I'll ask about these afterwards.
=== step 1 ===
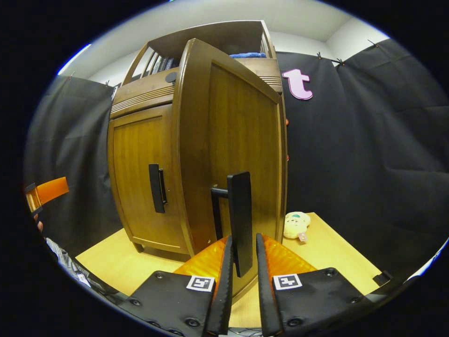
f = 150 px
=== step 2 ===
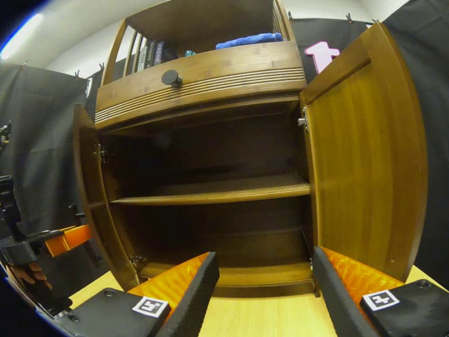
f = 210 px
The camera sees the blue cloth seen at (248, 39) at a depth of 0.459 metres.
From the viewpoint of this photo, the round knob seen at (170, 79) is 0.421 metres away.
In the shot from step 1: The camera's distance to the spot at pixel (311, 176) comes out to 0.784 metres.
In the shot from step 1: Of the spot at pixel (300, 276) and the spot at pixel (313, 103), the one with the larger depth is the spot at pixel (313, 103).
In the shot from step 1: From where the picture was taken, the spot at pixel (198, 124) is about 0.120 metres away.
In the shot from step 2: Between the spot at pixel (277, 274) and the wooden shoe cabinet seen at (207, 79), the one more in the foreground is the wooden shoe cabinet seen at (207, 79).
